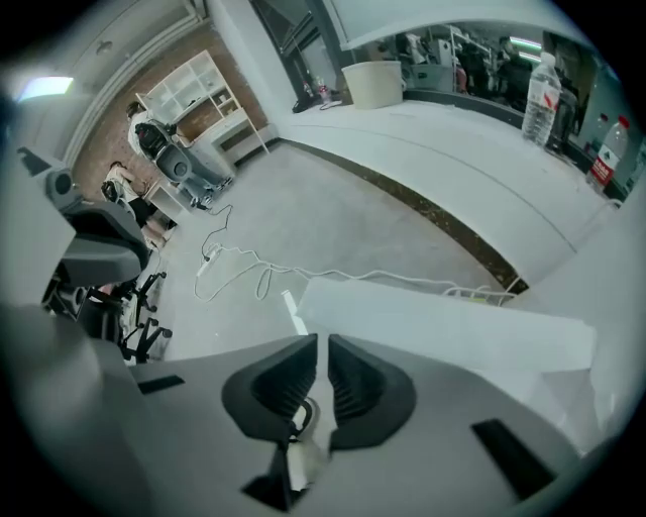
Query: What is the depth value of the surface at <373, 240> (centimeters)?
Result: 59.2cm
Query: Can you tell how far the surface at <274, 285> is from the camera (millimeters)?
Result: 645mm
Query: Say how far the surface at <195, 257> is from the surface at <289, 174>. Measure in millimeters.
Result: 1066mm
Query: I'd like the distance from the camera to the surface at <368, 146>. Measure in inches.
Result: 23.7in
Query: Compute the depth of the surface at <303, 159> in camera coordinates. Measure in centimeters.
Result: 129.0cm
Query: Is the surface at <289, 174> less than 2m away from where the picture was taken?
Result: Yes
